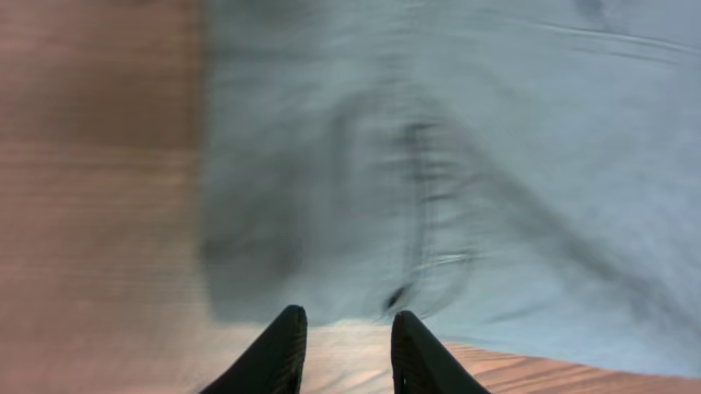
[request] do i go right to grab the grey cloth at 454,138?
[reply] Yes
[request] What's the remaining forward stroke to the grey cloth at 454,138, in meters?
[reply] 0.130
